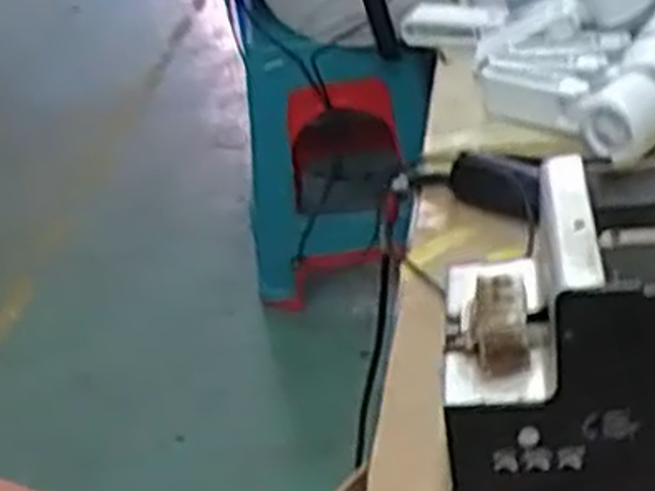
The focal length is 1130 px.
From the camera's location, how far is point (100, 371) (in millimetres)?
2246

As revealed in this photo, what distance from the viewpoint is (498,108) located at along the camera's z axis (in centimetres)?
95.7

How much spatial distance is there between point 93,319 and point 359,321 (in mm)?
577

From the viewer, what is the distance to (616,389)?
54.2cm

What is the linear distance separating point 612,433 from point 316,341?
1.605m

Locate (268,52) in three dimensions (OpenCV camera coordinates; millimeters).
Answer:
(-105, -346, 2032)

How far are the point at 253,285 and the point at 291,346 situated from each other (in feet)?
0.454

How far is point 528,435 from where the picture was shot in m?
0.560

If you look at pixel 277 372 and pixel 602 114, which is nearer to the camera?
pixel 602 114

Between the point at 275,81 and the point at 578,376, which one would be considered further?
the point at 275,81

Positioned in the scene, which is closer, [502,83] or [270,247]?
[502,83]

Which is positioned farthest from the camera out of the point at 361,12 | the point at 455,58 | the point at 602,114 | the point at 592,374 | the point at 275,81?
the point at 275,81

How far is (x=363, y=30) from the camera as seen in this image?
1839 millimetres

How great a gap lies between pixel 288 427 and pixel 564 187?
163.6 centimetres

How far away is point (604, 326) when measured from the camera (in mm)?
521

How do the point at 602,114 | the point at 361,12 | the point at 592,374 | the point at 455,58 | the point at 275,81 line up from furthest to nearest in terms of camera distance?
the point at 275,81
the point at 361,12
the point at 455,58
the point at 602,114
the point at 592,374

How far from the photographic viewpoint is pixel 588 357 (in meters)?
0.533

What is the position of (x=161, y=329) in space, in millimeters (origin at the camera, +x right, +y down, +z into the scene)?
(-321, 163, 2226)

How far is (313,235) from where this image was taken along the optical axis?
6.799ft

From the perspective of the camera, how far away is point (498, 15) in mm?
1086

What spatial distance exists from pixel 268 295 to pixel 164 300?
252 millimetres

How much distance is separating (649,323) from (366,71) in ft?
4.719

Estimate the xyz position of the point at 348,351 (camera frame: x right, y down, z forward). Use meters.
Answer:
(0.039, 0.198, 2.125)
